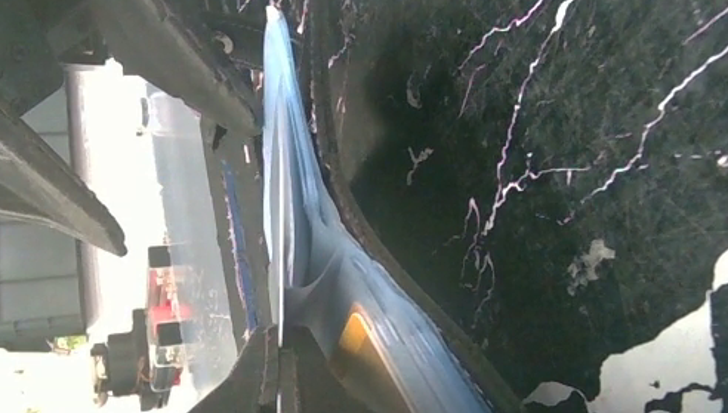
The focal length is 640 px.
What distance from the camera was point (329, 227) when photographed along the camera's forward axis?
127 millimetres

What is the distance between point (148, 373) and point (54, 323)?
1.37m

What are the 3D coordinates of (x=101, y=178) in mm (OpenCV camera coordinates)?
(-985, -107, 2319)

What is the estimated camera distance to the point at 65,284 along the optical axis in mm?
2167

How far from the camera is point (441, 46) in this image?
155 mm

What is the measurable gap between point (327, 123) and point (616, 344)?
14.2cm

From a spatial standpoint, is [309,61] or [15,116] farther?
[309,61]

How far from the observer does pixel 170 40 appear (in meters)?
0.18

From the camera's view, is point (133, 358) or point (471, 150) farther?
point (133, 358)

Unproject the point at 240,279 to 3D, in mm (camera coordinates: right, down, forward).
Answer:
(-77, 45, 388)

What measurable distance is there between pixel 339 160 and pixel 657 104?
131 mm

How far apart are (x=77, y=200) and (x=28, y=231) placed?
2.35 m

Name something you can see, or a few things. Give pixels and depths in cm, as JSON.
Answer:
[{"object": "card holder", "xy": [403, 333], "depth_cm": 11.4}, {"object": "orange credit card", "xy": [355, 338], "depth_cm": 12.1}]

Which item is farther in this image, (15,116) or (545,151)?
(15,116)

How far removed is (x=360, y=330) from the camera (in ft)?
0.39

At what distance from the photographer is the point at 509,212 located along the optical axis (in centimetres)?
13.4

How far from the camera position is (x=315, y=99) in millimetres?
240

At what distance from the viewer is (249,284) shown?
368mm
